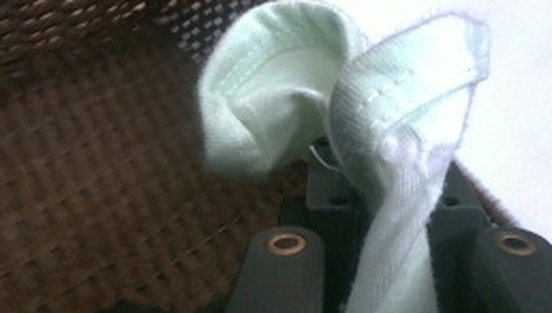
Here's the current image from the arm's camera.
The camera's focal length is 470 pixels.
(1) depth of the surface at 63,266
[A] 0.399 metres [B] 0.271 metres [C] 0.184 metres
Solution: B
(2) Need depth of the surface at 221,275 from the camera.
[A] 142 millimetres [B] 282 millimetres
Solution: B
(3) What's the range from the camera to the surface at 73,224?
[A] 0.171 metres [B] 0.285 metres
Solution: B
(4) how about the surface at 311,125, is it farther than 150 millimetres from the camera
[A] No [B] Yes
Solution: A
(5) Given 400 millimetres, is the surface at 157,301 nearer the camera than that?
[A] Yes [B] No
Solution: A
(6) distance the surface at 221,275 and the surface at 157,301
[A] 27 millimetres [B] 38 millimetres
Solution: B
